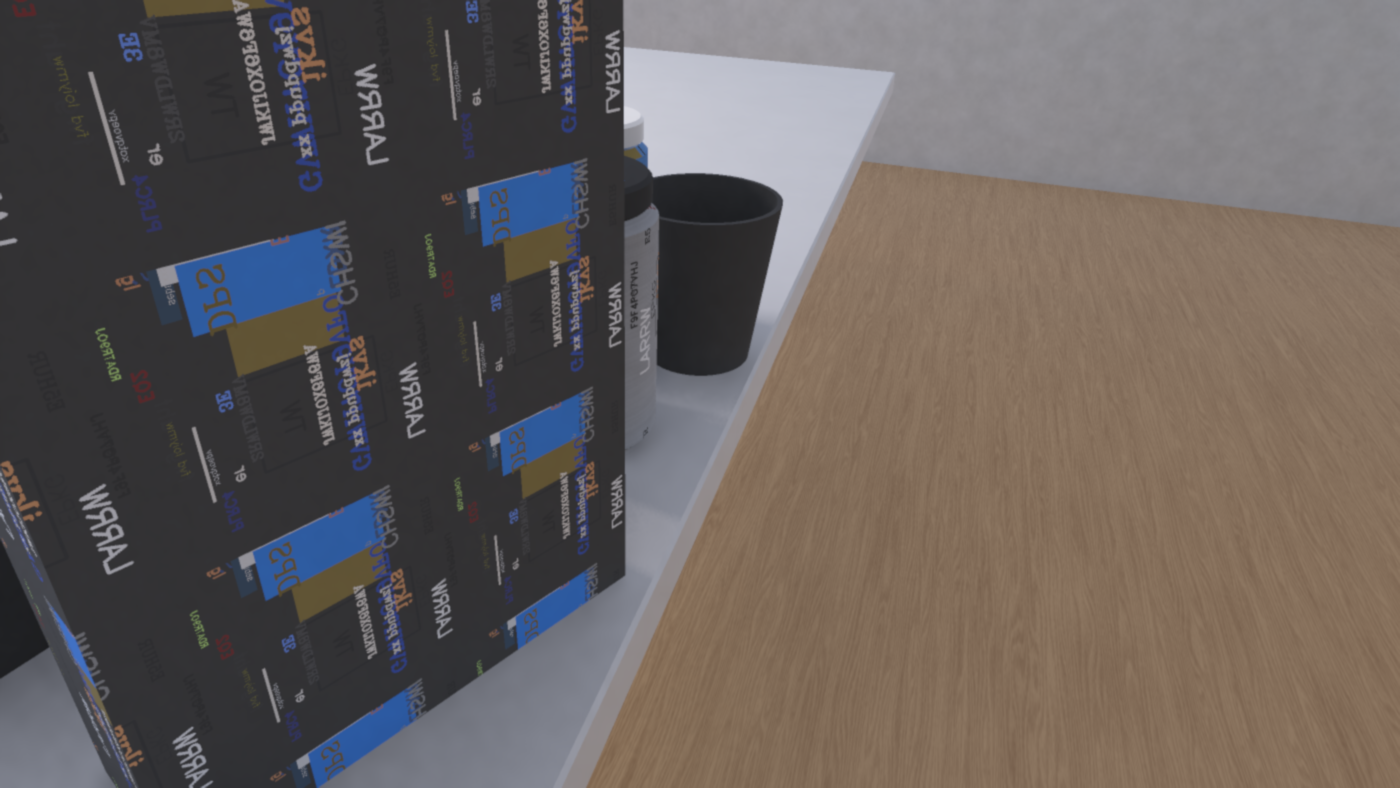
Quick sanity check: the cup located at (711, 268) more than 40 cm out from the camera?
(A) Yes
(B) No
(A) Yes

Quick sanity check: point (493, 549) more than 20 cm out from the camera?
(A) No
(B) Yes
(B) Yes

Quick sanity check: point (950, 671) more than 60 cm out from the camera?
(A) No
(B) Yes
(B) Yes

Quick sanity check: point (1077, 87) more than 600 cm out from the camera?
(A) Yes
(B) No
(B) No

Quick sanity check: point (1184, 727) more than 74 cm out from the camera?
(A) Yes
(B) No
(A) Yes

